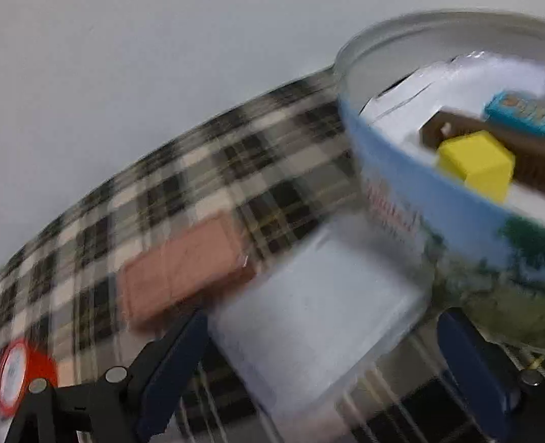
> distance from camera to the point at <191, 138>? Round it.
0.26 m
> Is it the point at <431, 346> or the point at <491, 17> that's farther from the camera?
The point at <491, 17>
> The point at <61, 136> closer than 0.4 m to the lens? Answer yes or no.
Yes
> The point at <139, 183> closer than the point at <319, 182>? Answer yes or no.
No
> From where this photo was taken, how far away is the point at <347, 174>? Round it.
0.17 m
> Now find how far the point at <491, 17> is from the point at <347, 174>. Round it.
0.21 m
